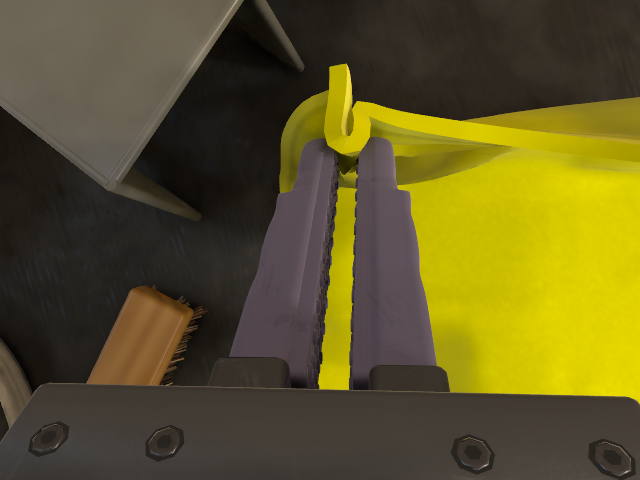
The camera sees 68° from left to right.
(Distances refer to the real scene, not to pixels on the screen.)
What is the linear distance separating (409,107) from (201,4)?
6.81 inches

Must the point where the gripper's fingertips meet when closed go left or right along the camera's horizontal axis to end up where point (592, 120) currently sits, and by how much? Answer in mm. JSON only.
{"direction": "right", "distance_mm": 88}

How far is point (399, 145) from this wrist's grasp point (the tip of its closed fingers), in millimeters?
29

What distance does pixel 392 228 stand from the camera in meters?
0.112

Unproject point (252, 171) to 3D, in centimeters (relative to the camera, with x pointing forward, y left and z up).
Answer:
(34.2, 4.8, 4.9)

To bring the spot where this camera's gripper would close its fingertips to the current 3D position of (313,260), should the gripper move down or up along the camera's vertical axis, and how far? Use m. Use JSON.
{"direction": "down", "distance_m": 0.032}

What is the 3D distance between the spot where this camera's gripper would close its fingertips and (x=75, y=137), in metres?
0.127

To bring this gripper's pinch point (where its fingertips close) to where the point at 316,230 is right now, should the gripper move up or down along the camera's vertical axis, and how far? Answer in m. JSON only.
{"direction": "down", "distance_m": 0.025}

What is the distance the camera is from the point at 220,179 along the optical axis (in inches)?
13.52

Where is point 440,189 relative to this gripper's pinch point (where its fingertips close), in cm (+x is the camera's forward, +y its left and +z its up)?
(16.3, -7.3, 0.7)

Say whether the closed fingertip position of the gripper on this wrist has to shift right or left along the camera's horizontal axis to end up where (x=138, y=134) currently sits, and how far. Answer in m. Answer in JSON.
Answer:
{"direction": "left", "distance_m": 0.087}

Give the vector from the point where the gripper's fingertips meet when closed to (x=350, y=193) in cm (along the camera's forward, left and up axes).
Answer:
(16.7, -1.1, 0.5)

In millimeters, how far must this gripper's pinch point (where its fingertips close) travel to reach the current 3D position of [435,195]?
178

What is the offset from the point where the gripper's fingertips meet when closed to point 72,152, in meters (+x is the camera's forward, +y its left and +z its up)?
(0.044, 0.118, 0.011)

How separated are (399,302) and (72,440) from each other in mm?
57

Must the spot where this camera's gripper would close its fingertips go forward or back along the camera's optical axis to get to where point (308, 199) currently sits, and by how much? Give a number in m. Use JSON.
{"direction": "back", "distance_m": 0.040}

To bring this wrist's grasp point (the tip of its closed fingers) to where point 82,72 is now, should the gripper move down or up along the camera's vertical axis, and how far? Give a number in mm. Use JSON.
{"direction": "up", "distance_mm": 47}

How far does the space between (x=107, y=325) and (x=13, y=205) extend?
113 millimetres

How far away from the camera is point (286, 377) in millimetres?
77

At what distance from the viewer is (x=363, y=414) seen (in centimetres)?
6.0
